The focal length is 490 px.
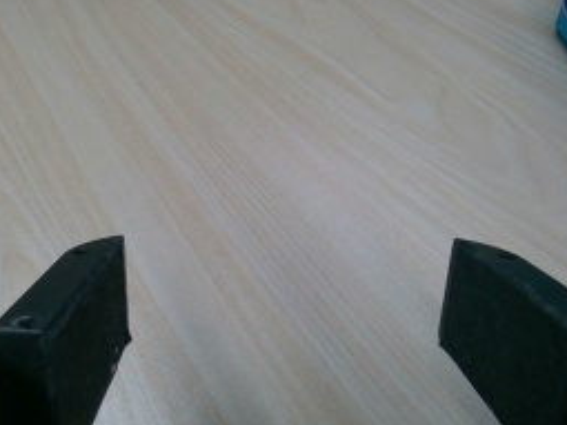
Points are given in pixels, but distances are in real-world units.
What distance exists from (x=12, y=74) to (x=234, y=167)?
136mm

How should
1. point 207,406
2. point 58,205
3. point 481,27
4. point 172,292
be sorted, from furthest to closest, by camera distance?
point 481,27 > point 58,205 > point 172,292 > point 207,406

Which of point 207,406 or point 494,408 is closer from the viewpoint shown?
point 494,408

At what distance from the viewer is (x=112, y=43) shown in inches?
9.72

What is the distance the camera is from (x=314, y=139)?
19.6cm

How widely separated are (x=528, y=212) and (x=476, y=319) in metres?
0.09

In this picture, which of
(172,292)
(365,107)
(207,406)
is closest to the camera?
(207,406)

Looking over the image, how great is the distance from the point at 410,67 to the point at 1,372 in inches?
8.10

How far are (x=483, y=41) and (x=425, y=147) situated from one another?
0.258 feet

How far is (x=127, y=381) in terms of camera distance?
0.13 meters

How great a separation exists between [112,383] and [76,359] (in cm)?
7.2

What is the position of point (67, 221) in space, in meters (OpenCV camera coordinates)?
(-0.080, 0.003, 0.172)

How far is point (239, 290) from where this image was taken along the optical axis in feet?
0.50

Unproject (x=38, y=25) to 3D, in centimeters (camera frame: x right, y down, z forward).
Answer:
(-13.7, -10.5, 26.2)

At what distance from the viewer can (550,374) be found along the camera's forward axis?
2.88 inches

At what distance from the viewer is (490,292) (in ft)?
0.29

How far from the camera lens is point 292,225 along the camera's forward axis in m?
0.17

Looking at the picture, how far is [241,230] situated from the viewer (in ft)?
0.55

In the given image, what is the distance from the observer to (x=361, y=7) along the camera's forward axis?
0.843 feet

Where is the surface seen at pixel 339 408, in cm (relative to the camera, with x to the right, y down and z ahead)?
(1.5, 5.3, 13.0)

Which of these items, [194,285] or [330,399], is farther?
[194,285]

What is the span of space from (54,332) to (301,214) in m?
0.12

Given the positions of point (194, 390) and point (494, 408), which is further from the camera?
point (194, 390)
